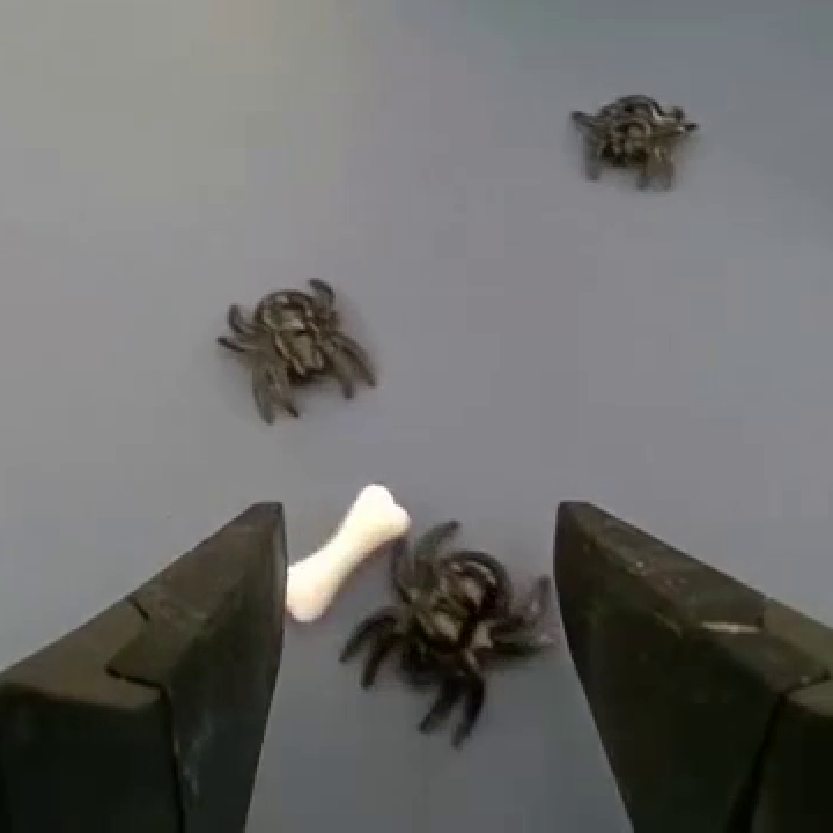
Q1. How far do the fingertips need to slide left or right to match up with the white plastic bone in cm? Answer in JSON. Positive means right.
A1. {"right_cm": -0.7}

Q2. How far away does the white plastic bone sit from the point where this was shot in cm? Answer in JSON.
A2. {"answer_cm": 12.3}

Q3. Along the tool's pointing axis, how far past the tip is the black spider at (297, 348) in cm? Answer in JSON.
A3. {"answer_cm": 4.4}

